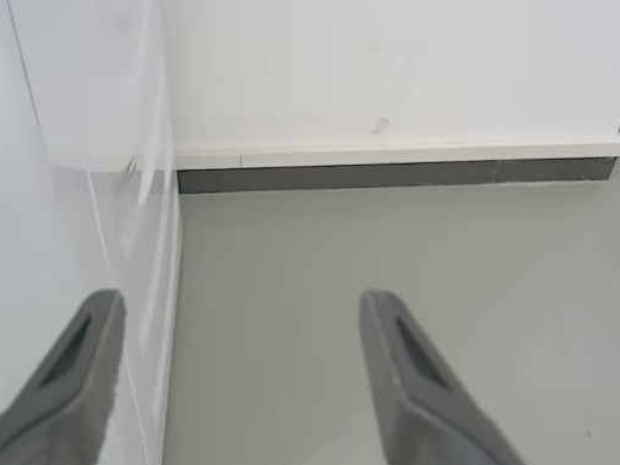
**Looking at this photo, is the spot at x=193, y=76 farther from the camera than the spot at x=33, y=230?**
Yes.

**Is the spot at x=430, y=263 less than 10 inches from the camera?**
No.

**Does the spot at x=573, y=206 appear closer to the camera than the spot at x=166, y=181 in this picture?**
No.

**Depth reading at the spot at x=302, y=76?**
It's about 33.5 inches away.

**Tell me the distance from the viewpoint to the spot at x=297, y=81.**
I'd say 33.6 inches.

